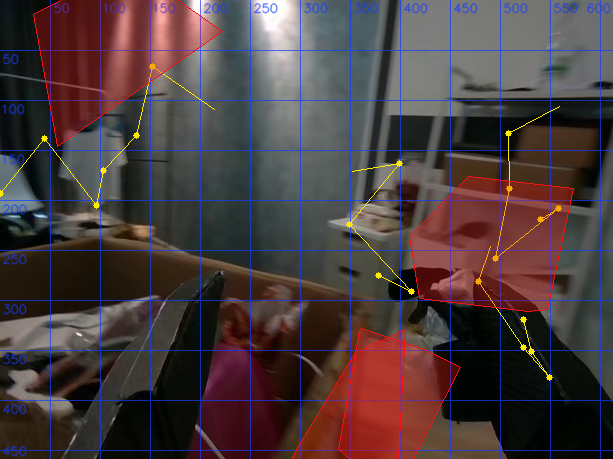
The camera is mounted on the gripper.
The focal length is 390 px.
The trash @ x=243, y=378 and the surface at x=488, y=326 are 0.314 m apart.
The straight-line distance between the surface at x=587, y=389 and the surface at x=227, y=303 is 0.373 m.
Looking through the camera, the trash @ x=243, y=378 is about 0.360 m away.
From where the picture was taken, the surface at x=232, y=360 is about 0.361 m away.
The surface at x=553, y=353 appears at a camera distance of 0.071 m.
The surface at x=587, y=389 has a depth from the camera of 0.065 m.
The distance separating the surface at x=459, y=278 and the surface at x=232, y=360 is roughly 0.304 m.
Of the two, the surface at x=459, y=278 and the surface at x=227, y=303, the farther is the surface at x=227, y=303.
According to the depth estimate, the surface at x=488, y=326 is 0.088 m from the camera.
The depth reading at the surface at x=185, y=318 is 0.079 m.
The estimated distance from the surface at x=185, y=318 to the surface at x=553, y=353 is 0.071 m.
